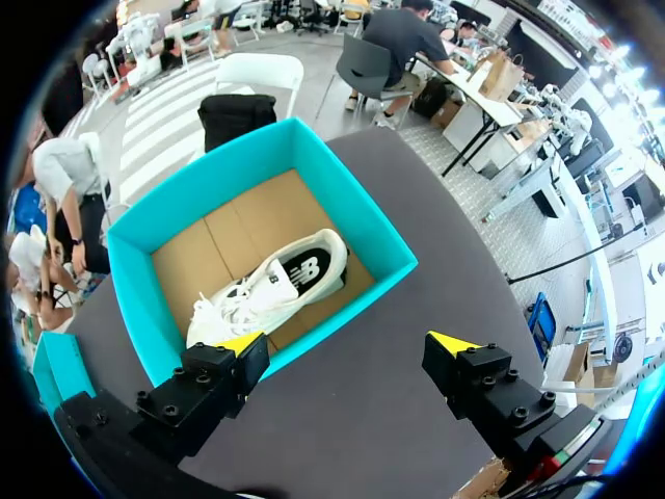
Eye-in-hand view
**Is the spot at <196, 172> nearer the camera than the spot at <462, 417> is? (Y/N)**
N.

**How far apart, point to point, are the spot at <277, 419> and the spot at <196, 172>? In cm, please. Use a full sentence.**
The distance of the spot at <277, 419> from the spot at <196, 172> is about 42.3 centimeters.

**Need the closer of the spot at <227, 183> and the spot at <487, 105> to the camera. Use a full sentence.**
In this photo, of the spot at <227, 183> and the spot at <487, 105>, the one closer to the camera is the spot at <227, 183>.

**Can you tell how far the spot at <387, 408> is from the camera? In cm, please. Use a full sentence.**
In this image, the depth of the spot at <387, 408> is roughly 32.8 centimeters.

